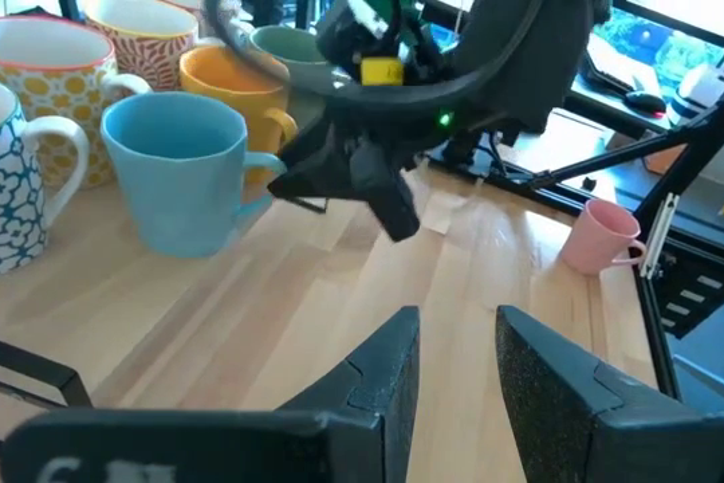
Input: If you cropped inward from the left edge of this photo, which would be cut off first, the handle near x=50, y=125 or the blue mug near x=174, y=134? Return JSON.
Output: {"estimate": "the handle"}
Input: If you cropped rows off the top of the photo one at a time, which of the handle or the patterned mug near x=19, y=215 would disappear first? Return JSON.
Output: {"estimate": "the handle"}
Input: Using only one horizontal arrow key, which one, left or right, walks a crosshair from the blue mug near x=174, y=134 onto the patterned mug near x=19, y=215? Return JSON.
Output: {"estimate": "left"}
